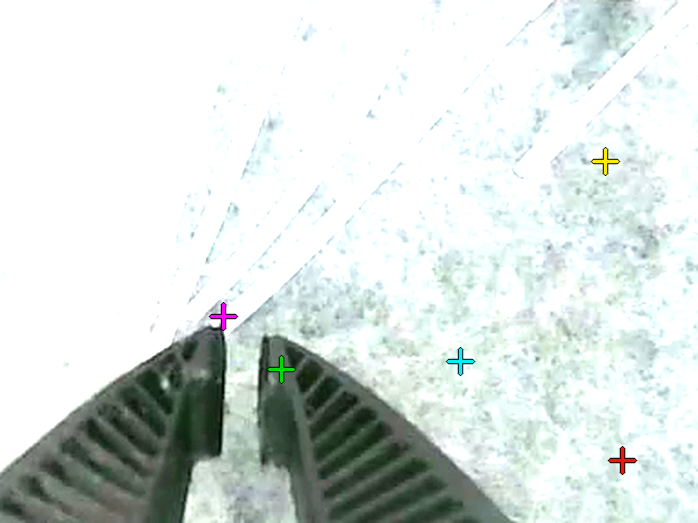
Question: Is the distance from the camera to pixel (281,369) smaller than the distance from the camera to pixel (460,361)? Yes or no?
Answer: yes

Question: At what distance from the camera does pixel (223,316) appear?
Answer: 13.7 cm

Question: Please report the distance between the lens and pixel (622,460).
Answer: 14.5 cm

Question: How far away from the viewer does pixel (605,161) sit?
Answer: 14.8 cm

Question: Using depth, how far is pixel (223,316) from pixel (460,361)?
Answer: 4.1 cm

